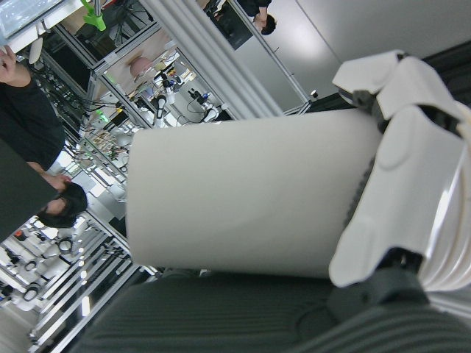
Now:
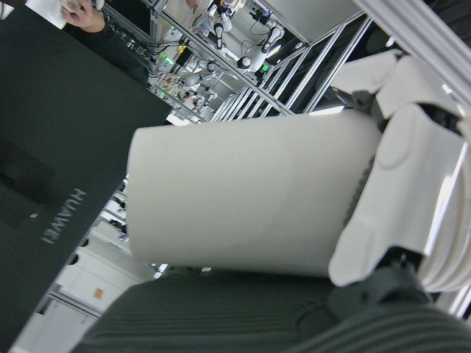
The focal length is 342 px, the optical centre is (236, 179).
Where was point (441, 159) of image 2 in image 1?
moved
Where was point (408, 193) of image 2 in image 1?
moved
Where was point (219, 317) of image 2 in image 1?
on the gripper
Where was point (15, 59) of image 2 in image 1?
out of view
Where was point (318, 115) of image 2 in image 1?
moved
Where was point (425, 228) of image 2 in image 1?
moved
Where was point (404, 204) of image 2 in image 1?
moved
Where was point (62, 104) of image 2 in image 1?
out of view
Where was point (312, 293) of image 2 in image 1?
on the gripper
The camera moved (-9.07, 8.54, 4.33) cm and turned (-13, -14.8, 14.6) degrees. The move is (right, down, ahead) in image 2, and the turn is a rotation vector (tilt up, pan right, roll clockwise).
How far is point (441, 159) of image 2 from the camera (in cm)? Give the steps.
Match in image 1: it moved, so can't triangulate
Estimated depth ≈ 7.6 cm
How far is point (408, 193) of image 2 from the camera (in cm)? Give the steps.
Match in image 1: it moved, so can't triangulate
Estimated depth ≈ 7.4 cm
